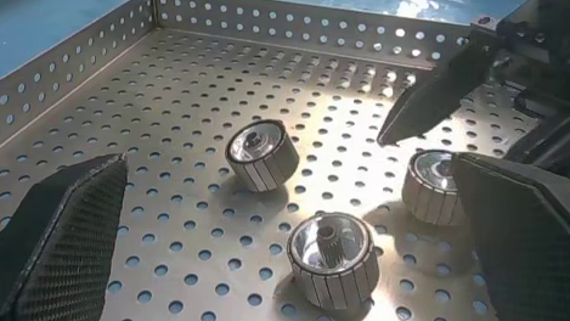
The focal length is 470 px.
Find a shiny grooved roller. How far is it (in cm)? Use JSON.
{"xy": [429, 192], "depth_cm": 21.8}
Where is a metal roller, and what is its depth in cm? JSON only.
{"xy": [263, 156], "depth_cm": 23.7}
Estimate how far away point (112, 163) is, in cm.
9.2
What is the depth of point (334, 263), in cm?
18.7
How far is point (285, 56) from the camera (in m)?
0.38
